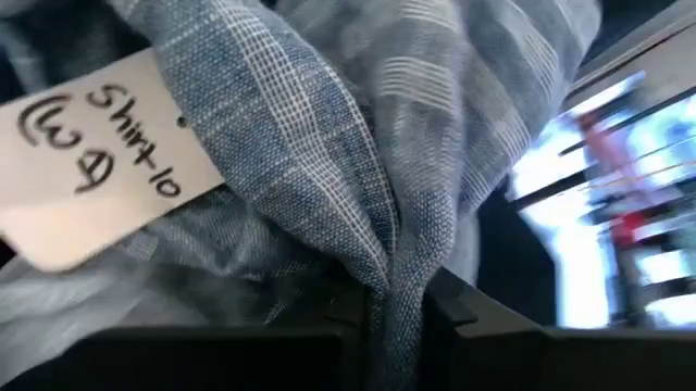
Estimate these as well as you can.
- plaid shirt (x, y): 359,141
